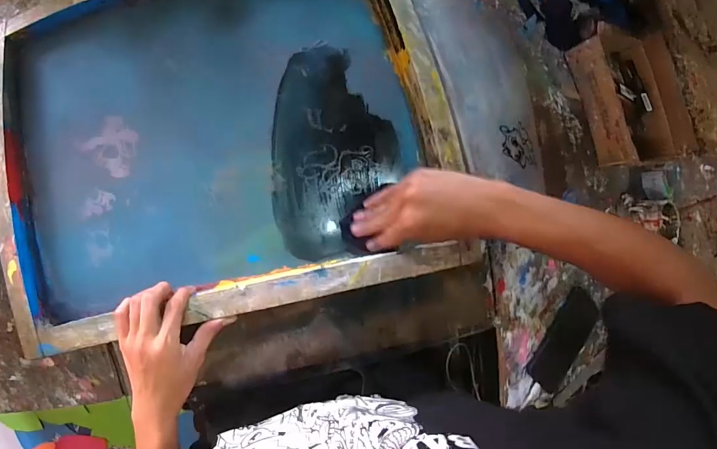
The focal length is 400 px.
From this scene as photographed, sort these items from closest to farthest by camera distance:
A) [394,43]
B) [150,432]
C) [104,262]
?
[150,432] → [104,262] → [394,43]

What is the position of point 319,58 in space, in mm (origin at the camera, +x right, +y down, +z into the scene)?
(-40, -206, 464)

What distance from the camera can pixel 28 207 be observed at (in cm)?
35.9

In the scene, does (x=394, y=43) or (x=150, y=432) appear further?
(x=394, y=43)

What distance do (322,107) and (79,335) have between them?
38.2 centimetres

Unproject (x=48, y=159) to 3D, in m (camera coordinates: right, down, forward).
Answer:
(-0.364, -0.094, 0.371)

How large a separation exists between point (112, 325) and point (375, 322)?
316 millimetres

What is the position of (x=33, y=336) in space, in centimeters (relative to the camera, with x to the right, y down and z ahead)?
(-35.8, 11.7, 32.4)

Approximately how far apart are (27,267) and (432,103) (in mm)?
508

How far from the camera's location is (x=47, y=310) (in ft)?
1.19

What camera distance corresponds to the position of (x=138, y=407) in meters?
0.34

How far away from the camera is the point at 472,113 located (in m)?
0.52

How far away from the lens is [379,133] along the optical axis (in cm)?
47.5

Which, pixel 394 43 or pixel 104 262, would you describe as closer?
pixel 104 262

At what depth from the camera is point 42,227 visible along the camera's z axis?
0.37 meters

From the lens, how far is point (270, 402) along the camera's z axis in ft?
1.73

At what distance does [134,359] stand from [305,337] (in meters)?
0.30

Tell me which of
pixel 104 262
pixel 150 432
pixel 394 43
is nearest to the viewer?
pixel 150 432

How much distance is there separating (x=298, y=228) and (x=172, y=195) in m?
0.15

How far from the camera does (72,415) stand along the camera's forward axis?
2.853 ft

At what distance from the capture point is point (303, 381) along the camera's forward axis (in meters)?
0.54

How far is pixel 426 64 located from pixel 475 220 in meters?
0.21
